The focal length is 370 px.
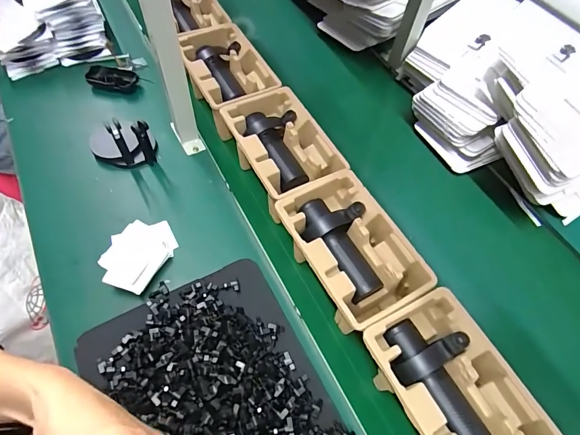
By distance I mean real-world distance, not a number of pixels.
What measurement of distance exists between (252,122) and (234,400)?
0.457 metres

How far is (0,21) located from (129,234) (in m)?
0.620

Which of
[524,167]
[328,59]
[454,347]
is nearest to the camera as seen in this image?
[454,347]

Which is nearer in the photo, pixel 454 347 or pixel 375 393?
pixel 454 347

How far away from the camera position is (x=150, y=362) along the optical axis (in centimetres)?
50.6

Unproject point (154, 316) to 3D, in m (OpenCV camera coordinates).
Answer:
(-0.208, 0.152, 0.561)

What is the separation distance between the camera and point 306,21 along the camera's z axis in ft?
3.478

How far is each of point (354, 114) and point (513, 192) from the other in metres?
0.477

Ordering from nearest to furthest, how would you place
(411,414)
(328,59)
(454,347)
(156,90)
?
(411,414) → (454,347) → (156,90) → (328,59)

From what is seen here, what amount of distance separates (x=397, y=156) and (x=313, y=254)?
538mm

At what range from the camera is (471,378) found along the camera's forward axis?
0.477 m

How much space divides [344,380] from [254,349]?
169mm

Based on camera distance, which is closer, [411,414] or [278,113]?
[411,414]

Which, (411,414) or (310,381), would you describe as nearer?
(411,414)

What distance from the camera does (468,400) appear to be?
1.596 feet

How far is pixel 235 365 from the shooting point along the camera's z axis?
0.507m

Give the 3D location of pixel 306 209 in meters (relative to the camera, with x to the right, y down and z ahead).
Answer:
(0.026, -0.014, 0.594)

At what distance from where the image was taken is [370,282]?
56.0cm

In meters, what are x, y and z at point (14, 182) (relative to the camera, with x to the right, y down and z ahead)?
(-0.833, -0.107, 1.093)

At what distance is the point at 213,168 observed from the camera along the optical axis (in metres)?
0.742

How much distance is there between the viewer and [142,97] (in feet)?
2.673

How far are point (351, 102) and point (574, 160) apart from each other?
1.813 ft

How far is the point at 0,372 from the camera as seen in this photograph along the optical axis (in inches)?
10.12
